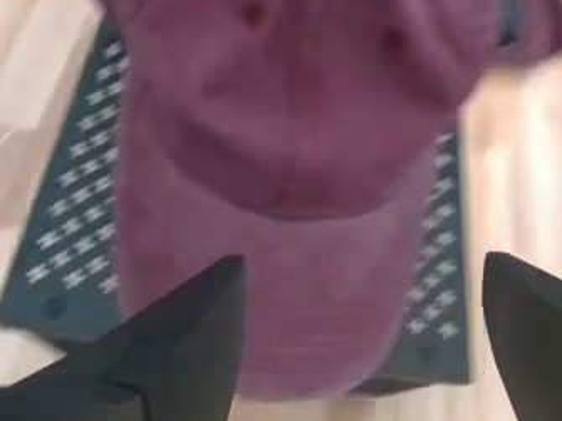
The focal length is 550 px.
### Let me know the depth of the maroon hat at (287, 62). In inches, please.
7.6 in

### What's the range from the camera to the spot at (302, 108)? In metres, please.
0.198 m

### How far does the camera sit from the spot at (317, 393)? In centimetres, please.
22.2 cm

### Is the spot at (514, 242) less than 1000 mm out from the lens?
yes

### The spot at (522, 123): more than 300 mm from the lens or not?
yes

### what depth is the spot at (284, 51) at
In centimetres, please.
19.1 cm

